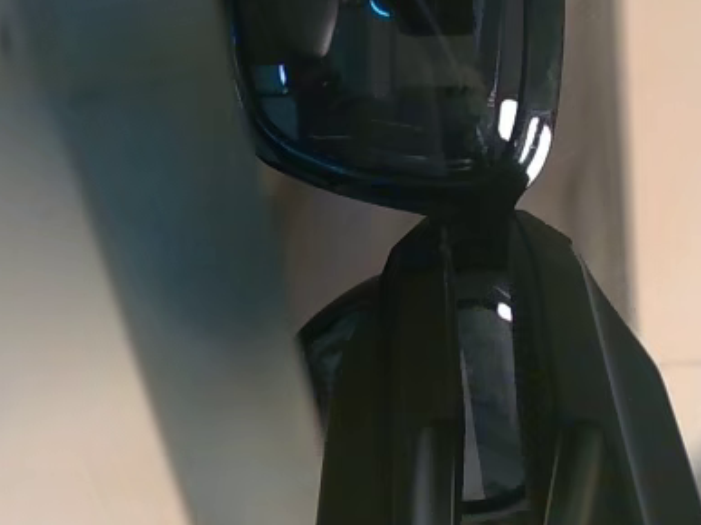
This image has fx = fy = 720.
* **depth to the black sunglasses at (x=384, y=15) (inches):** 4.3
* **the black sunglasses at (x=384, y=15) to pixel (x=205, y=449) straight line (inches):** 4.0
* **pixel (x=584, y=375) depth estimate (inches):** 3.4
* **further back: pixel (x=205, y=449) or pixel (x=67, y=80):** pixel (x=205, y=449)
